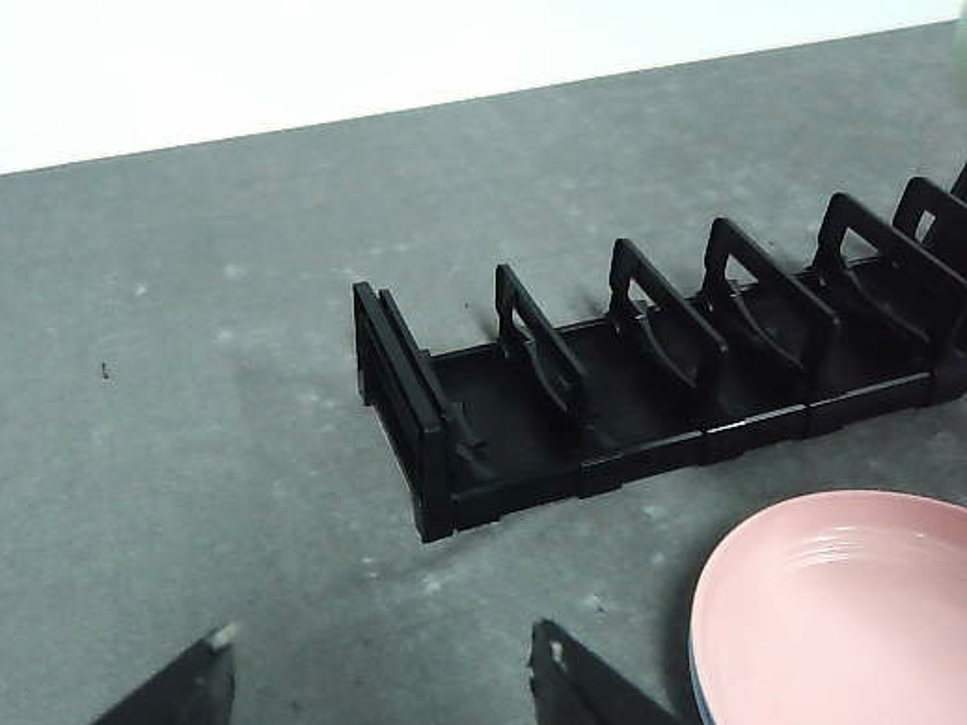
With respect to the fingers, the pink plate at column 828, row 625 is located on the right.
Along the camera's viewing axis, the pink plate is 37.3 cm out.
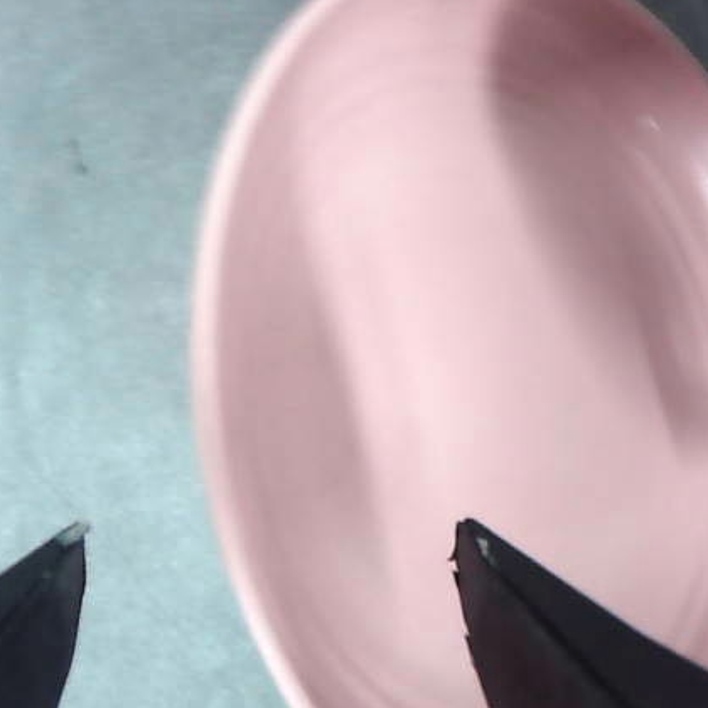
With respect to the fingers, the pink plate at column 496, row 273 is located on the right.
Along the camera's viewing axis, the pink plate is 23.6 cm out.
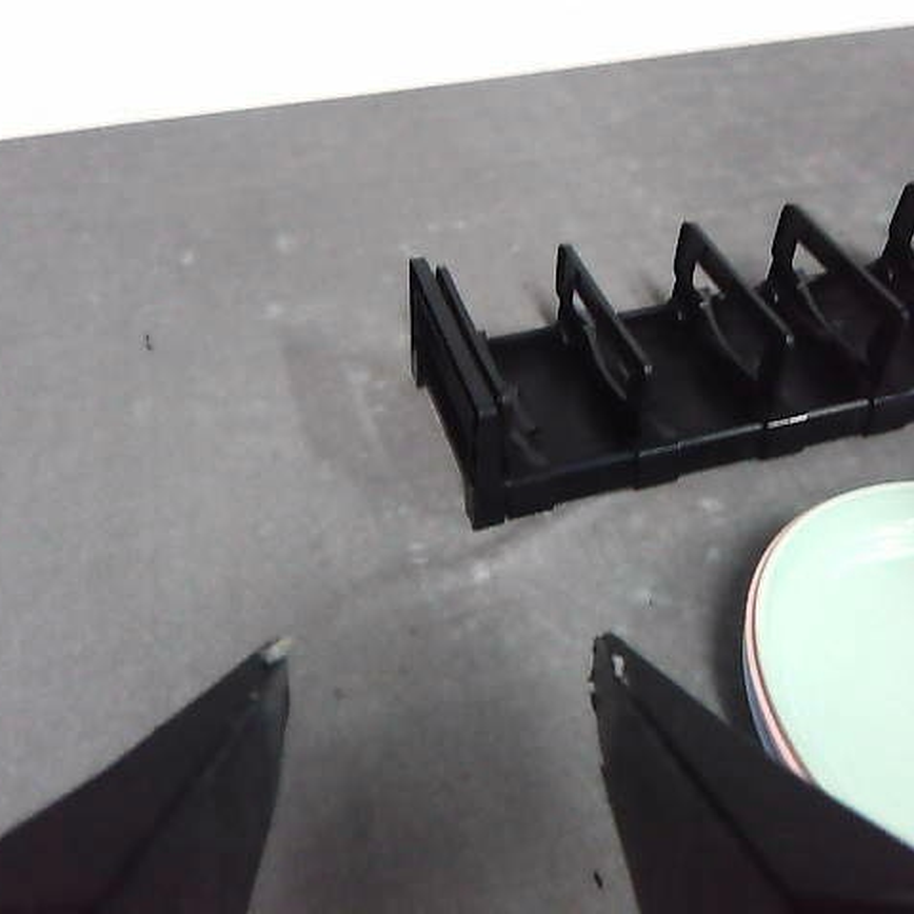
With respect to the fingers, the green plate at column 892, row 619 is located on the right.
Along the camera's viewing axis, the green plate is 37.7 cm out.
